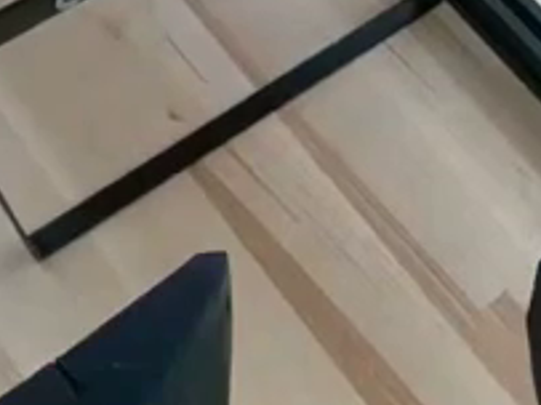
depth reading for the spot at pixel (337, 30) - 36.7 centimeters
distance from camera to the spot at pixel (459, 251) - 34.0 centimeters
the spot at pixel (227, 123) depth value - 34.7 centimeters
